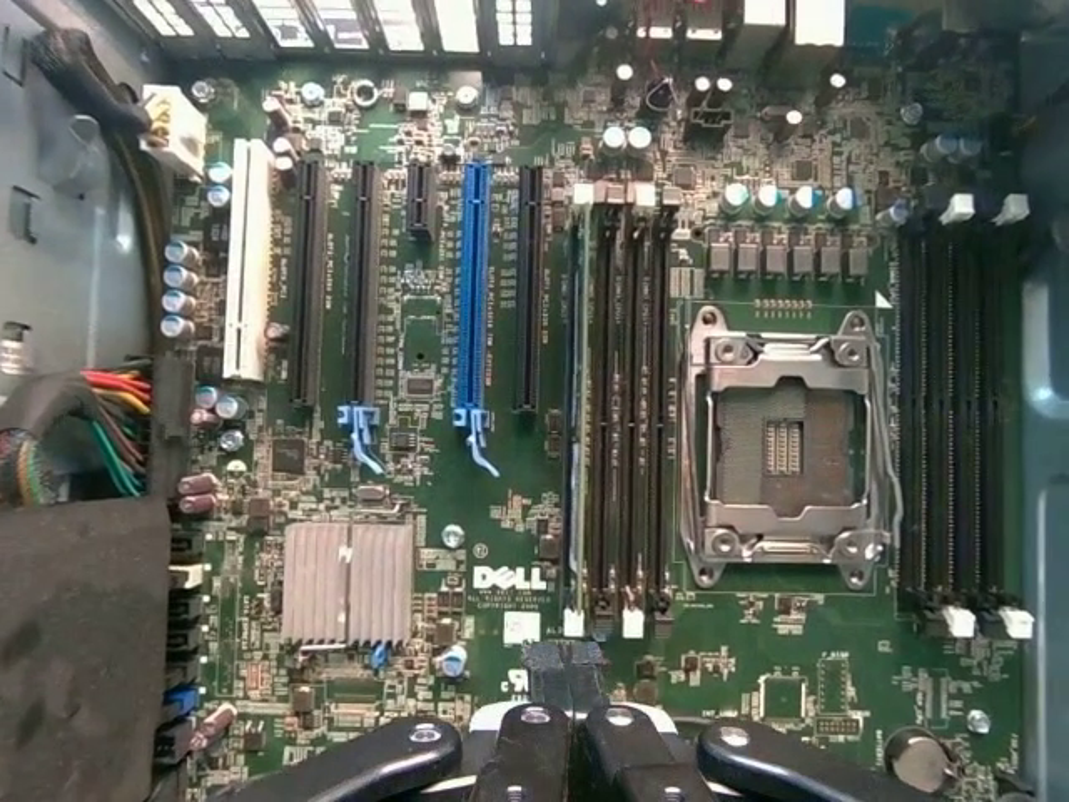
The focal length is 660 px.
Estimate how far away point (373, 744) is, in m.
0.084
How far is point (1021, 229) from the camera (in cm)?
24.5
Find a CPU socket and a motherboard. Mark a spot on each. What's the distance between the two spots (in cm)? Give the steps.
CPU socket: pixel (785, 455), depth ≈ 24.4 cm
Motherboard: pixel (618, 355), depth ≈ 24.5 cm
Gap across the image ≈ 7.2 cm
Depth gap = 24.5 − 24.4 = 0.1 cm
Distance = √(gap across the image² + depth gap²) = √(7.2² + 0.1²) = 7.2 cm
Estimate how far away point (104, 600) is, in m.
0.184
